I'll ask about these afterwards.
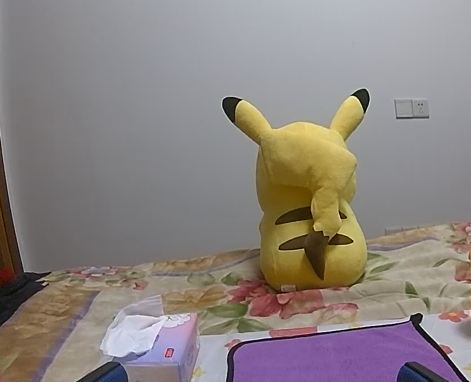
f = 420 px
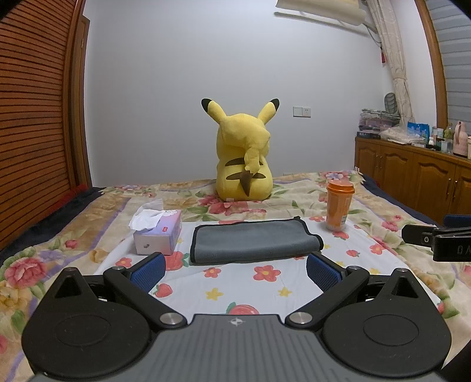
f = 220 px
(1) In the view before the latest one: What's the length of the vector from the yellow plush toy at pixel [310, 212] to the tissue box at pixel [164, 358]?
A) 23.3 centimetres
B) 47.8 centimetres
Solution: B) 47.8 centimetres
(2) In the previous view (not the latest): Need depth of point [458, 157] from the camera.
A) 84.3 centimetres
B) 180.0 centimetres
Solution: B) 180.0 centimetres
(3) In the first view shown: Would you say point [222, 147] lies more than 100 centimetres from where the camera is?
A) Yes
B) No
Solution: A) Yes
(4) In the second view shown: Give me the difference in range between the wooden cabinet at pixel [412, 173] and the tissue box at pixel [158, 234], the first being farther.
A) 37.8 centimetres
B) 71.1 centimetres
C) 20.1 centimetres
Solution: B) 71.1 centimetres
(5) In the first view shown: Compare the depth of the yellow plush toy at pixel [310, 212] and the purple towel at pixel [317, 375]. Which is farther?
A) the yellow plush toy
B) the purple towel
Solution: A) the yellow plush toy
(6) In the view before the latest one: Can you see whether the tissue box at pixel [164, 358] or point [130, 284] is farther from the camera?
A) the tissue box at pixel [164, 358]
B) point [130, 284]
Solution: B) point [130, 284]
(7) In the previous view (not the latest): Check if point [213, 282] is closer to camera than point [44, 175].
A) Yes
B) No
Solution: A) Yes
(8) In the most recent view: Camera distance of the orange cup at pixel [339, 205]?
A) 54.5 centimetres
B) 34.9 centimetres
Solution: A) 54.5 centimetres
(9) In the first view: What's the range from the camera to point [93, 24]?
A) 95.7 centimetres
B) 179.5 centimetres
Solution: B) 179.5 centimetres
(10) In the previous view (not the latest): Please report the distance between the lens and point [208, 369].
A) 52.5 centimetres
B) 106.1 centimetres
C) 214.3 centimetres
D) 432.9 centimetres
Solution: A) 52.5 centimetres
